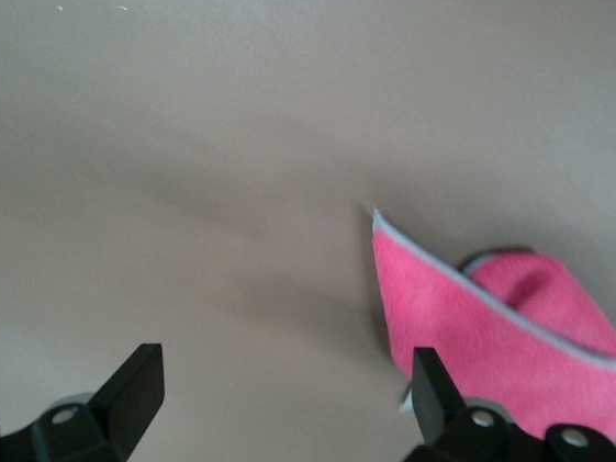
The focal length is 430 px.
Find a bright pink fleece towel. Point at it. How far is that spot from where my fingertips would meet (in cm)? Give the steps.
Where the fingertips would meet: at (292, 354), depth: about 16.4 cm
Bright pink fleece towel: at (523, 341), depth: about 25.3 cm
Forward = object depth - fingertip depth = 25.3 - 16.4 = 8.9 cm
Right of the fingertips: about 13.2 cm
Down from the fingertips: about 2.5 cm
Distance = sqrt(forward^2 + right^2 + down^2) = sqrt(8.9^2 + 13.2^2 + 2.5^2) = 16.1 cm
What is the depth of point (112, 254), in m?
0.289
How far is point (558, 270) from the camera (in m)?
0.258
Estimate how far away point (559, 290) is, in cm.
25.4
